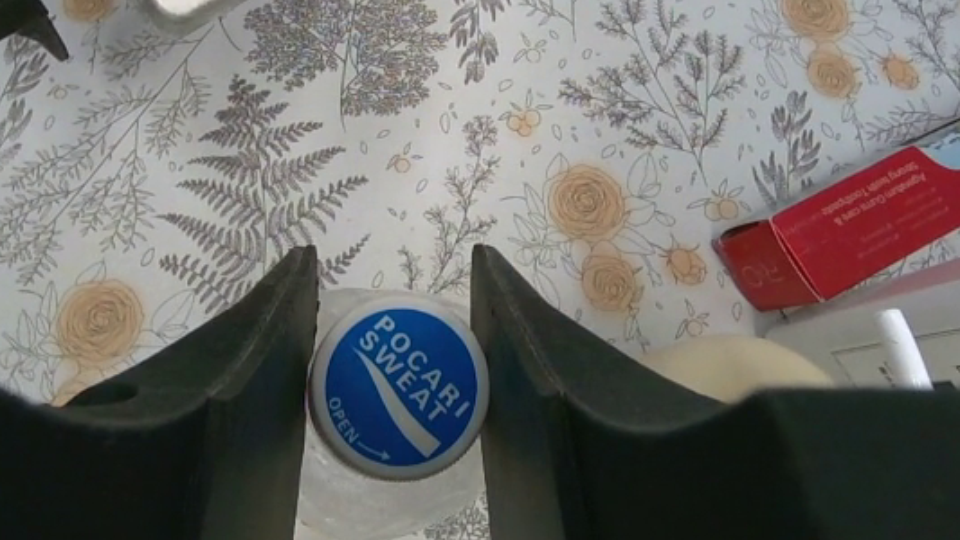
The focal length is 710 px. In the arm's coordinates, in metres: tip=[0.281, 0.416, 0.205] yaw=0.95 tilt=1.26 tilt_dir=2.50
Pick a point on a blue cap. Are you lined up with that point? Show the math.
Blue cap: at (398, 380)
Going straight down, the gripper lands at: (377, 370)
Gap right in the image ≈ -0.001 m
Gap up in the image ≈ -0.028 m
Image right, in the arm's axes = (cos(yaw), sin(yaw)) = (cos(0.95), sin(0.95)) = (0.582, 0.813)
Image up, in the arm's axes = (-sin(yaw), cos(yaw)) = (-0.813, 0.582)
Move = gap right × image right + gap up × image up = -0.001 × (0.582, 0.813) + (-0.028) × (-0.813, 0.582) = (0.022, -0.017) m
Target = tip + move = (0.281, 0.416) + (0.022, -0.017) = (0.303, 0.399) m
Distance to move = √(0.022² + (-0.017)²) = 0.028 m
Lined up (within 0.02 m)? 0.028 ≥ 0.02, so no
